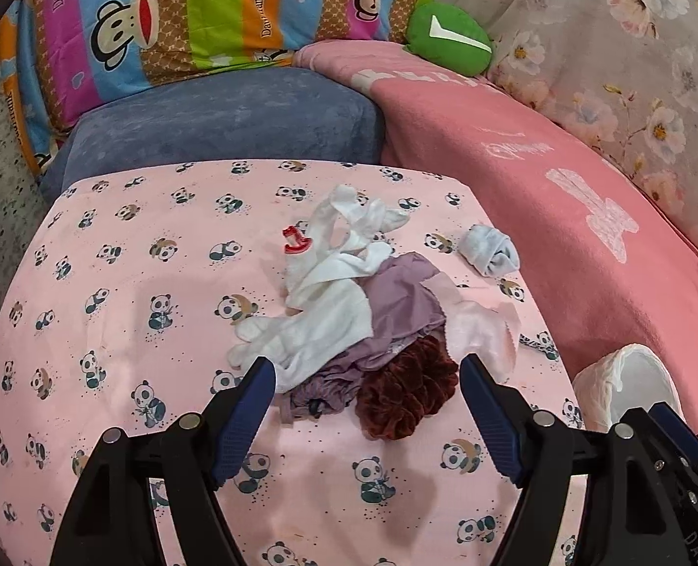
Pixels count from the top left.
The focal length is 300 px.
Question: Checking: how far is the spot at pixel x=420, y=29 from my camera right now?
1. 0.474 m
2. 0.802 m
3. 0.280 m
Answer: 2. 0.802 m

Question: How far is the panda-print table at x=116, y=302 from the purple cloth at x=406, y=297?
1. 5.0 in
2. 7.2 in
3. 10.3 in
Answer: 3. 10.3 in

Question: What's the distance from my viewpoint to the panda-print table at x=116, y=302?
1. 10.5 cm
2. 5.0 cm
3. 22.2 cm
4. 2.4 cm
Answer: 3. 22.2 cm

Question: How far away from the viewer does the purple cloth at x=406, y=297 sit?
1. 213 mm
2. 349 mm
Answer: 1. 213 mm

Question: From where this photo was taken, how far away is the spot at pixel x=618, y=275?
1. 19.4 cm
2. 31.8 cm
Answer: 2. 31.8 cm

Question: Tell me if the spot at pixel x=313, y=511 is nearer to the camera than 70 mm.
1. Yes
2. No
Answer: 2. No

